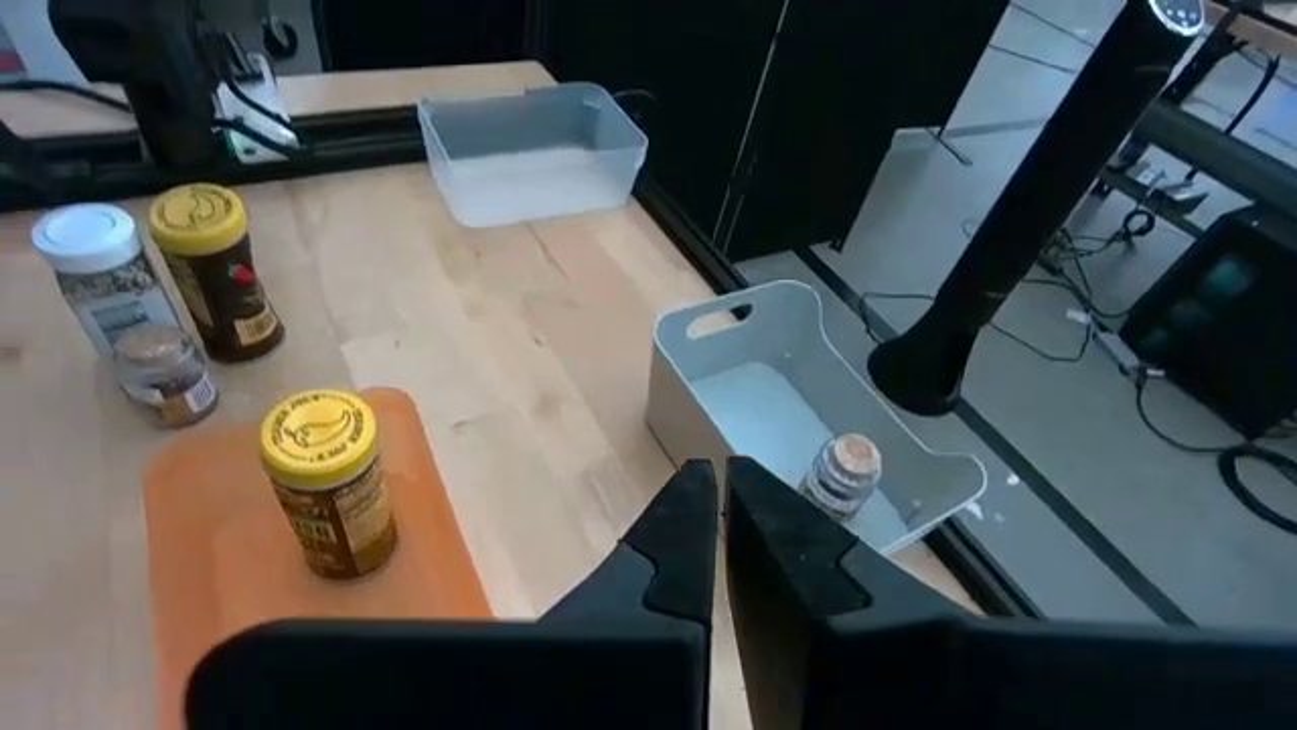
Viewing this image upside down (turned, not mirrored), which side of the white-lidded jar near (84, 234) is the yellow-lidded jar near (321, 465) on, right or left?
Left
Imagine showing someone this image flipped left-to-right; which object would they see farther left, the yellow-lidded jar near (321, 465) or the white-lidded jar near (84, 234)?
The yellow-lidded jar
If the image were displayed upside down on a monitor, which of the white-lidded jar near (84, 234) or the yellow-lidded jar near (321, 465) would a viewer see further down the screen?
The white-lidded jar
